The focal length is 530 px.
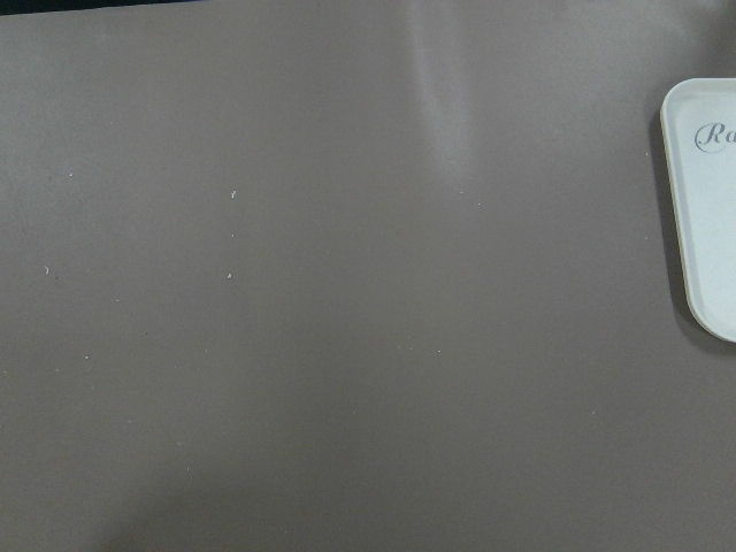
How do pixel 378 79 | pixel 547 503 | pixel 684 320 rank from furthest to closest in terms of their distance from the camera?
pixel 378 79 → pixel 684 320 → pixel 547 503

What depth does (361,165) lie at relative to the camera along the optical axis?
1.483 ft

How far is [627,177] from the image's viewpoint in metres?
0.436

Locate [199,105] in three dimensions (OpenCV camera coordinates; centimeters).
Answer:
(-15.0, -15.5, 47.6)

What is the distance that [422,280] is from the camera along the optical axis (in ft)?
1.385

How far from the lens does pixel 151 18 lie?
0.505 meters

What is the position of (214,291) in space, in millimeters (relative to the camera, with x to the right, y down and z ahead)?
(-123, 10, 429)

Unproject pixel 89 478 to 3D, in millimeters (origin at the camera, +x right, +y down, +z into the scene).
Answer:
(-207, 148, 395)

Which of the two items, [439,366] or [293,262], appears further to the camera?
[293,262]

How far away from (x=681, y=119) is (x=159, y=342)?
46.3 centimetres

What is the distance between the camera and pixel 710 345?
1.301ft

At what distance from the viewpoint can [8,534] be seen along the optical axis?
1.270 feet

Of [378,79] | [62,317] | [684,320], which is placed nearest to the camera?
[684,320]

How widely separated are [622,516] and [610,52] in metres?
0.379

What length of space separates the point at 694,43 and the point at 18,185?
60.3 centimetres

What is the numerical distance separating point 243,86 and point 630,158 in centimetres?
33.8

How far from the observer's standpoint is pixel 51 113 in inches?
19.01

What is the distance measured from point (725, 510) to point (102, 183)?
0.541 metres

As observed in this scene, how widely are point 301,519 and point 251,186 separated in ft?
0.866

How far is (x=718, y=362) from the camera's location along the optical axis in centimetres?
39.3

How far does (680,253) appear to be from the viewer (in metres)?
0.416

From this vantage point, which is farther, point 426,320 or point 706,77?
point 706,77
